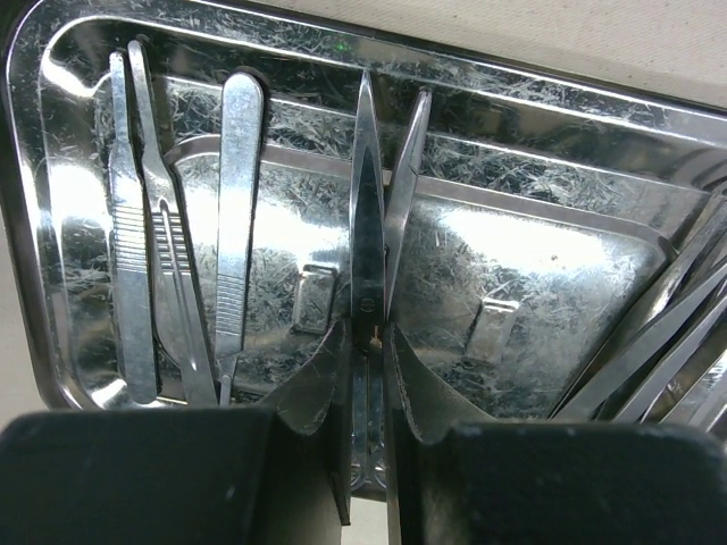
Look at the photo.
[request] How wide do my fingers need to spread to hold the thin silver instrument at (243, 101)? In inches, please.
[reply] 0.4 in
